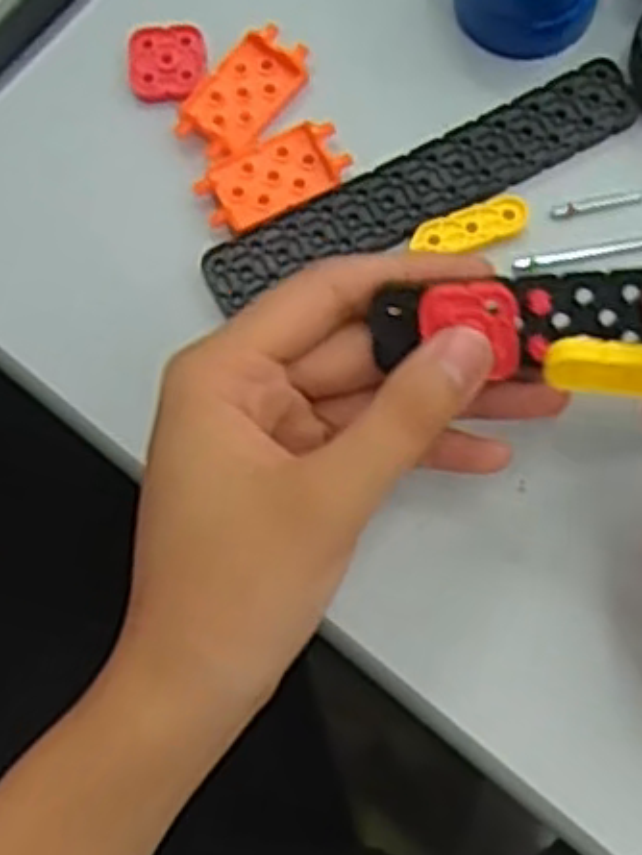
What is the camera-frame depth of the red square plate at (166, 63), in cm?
38.5
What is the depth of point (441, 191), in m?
0.37
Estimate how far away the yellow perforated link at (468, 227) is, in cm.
36.6
